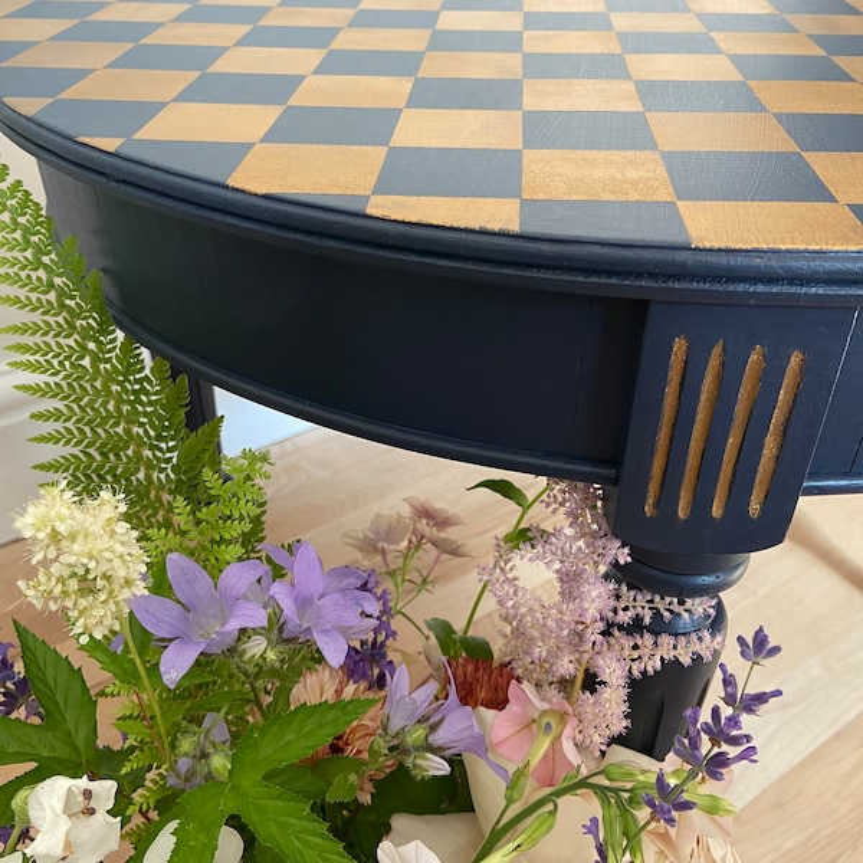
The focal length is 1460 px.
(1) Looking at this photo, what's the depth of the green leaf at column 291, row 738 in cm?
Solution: Measured from the camera, the green leaf at column 291, row 738 is 43.0 cm away.
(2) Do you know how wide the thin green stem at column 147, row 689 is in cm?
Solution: Edge to edge, the thin green stem at column 147, row 689 spans 0.3 cm.
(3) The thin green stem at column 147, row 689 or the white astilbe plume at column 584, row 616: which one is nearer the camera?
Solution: Between the thin green stem at column 147, row 689 and the white astilbe plume at column 584, row 616, the lens is nearest to the thin green stem.
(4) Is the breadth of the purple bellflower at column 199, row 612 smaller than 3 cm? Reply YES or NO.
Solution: NO
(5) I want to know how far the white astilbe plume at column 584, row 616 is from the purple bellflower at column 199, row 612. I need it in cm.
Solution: The estimated distance from the purple bellflower at column 199, row 612 to the white astilbe plume at column 584, row 616 is 17.2 cm.
